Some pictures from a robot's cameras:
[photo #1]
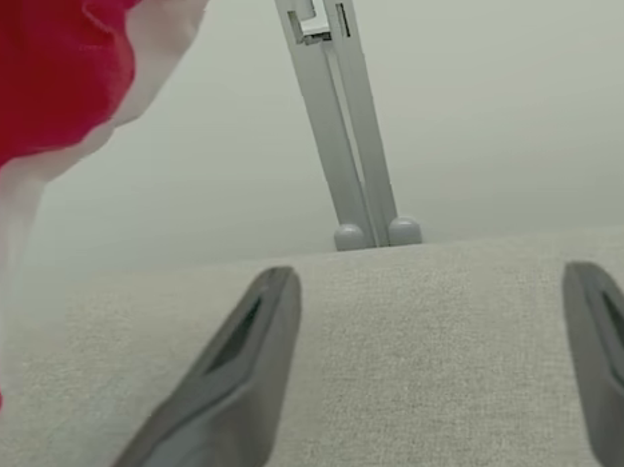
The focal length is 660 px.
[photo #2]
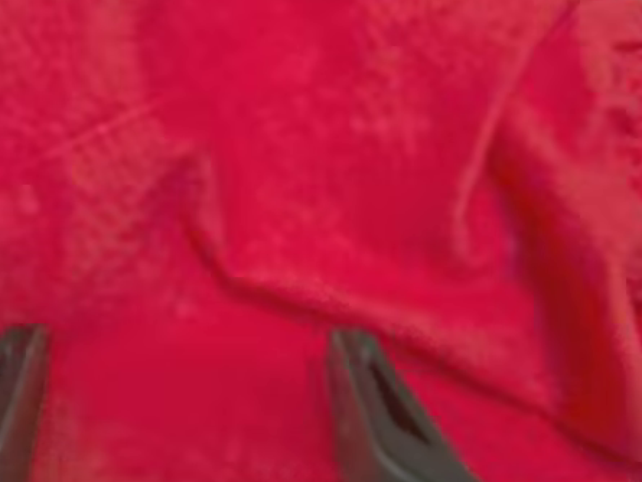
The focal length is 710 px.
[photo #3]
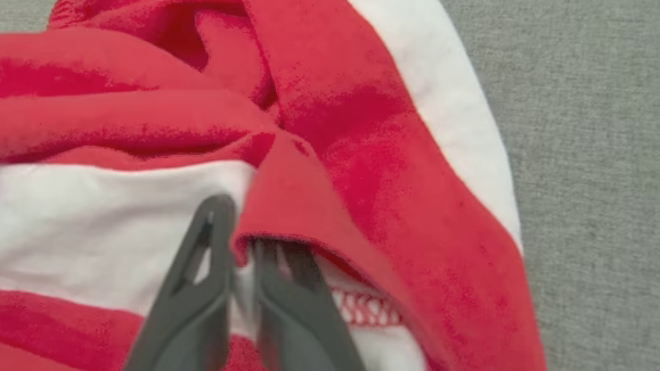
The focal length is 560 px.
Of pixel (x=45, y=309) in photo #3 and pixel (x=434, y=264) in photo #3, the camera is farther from pixel (x=434, y=264) in photo #3.
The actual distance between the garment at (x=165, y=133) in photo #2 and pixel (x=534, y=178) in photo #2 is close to 5 centimetres.
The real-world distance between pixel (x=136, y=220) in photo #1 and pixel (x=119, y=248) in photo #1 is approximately 6 centimetres.
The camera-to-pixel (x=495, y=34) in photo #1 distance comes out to 67 centimetres.
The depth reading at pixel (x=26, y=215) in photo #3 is 12 centimetres.
